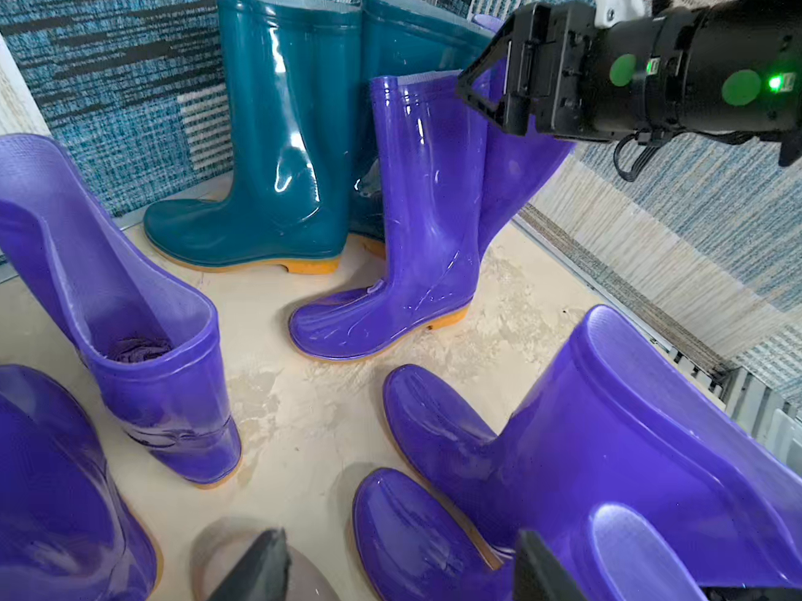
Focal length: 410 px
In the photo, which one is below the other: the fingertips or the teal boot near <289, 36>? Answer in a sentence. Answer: The fingertips appear below the teal boot near <289, 36> in the photo.
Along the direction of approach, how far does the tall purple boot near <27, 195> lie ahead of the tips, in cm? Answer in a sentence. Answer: The axial distance from the jaws to the tall purple boot near <27, 195> is 14.2 cm.
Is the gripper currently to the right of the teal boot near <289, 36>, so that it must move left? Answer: Yes
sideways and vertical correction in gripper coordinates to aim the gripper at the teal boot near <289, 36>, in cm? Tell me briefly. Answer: Move the gripper 10.8 cm left and 13.5 cm up.
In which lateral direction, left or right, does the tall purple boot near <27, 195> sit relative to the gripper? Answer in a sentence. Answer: In the photo, the tall purple boot near <27, 195> is found to the left of the gripper.
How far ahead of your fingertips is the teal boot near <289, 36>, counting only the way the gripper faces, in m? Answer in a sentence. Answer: Along where the gripper points, the separation between its tips and the teal boot near <289, 36> is 0.402 m.
